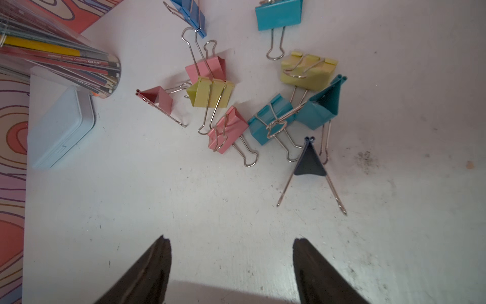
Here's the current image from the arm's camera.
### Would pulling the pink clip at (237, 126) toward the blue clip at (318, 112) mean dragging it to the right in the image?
Yes.

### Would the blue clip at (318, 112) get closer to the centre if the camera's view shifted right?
Yes.

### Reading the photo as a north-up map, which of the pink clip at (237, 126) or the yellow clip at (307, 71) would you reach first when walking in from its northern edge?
The yellow clip.

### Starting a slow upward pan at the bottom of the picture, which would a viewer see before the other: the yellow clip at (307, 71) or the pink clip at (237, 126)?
The pink clip.

